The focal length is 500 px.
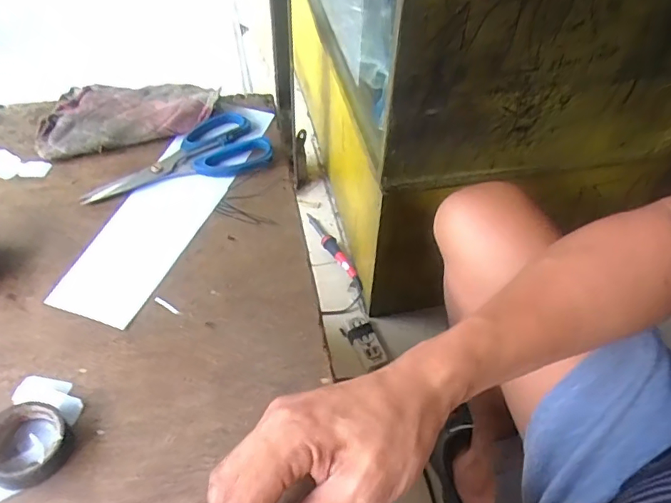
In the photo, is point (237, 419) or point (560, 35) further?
point (560, 35)

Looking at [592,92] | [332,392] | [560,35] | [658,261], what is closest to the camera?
[332,392]

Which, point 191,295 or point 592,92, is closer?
point 191,295

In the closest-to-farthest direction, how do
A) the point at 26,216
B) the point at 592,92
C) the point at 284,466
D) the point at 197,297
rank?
the point at 284,466 < the point at 197,297 < the point at 26,216 < the point at 592,92

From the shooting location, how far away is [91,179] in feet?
1.570

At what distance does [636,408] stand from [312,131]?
1.121 meters

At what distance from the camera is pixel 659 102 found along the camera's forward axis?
0.685 metres

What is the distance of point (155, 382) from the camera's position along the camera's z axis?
1.133ft

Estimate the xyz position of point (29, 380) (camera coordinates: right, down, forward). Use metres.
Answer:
(-0.206, 0.087, 0.338)

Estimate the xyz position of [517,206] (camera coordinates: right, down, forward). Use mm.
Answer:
(171, -43, 472)

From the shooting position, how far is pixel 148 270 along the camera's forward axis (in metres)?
0.404

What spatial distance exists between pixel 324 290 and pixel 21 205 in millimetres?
617

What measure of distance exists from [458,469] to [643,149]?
0.538 meters

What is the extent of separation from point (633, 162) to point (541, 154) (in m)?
0.182

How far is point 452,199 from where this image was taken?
491mm

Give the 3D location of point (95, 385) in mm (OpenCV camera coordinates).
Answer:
(-162, 91, 340)

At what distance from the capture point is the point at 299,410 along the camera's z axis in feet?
0.803

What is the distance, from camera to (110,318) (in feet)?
1.227

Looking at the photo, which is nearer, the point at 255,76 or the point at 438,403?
the point at 438,403

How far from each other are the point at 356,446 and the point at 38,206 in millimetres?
373

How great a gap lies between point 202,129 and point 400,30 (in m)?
0.239

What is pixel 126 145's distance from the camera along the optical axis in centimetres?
50.5

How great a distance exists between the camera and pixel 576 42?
0.589 meters
